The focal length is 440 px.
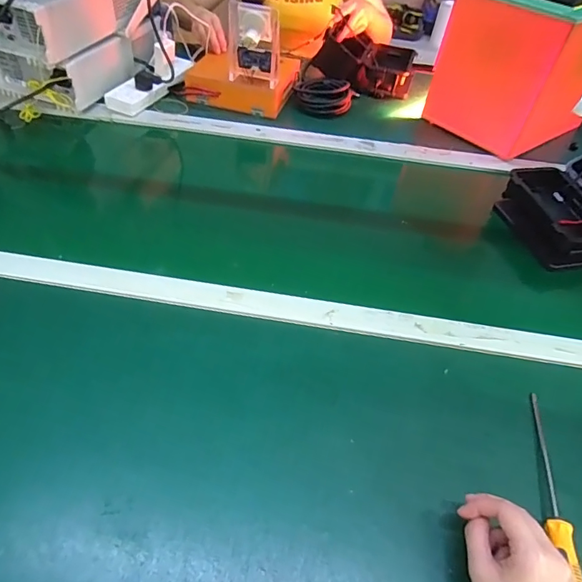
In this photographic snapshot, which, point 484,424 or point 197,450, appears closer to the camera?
point 197,450

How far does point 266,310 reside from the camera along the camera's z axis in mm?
584

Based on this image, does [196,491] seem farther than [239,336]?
No

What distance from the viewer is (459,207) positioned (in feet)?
3.795

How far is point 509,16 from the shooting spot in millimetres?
783

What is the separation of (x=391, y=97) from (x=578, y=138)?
406 mm

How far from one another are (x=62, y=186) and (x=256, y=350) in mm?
751

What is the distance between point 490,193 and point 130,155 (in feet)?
2.609

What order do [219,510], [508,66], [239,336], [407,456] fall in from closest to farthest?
[219,510], [407,456], [239,336], [508,66]

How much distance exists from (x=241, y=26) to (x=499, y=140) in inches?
20.80

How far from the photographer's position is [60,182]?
1009 mm

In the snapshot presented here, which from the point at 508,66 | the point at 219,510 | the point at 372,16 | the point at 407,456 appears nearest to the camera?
the point at 219,510

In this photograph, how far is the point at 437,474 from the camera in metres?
0.472

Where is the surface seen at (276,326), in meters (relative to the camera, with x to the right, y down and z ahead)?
(-0.019, 0.046, 0.558)

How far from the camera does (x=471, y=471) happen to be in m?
0.479

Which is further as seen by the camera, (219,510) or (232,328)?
(232,328)

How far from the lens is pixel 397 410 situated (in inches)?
20.07

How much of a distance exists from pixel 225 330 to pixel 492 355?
0.336 m

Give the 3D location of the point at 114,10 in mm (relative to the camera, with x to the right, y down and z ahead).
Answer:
(-347, -550, 866)

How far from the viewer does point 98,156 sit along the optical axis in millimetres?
943

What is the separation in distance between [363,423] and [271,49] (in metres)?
0.710

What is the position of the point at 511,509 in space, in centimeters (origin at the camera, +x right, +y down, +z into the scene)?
(18.6, 18.5, 38.3)

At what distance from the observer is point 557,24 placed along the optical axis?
731mm
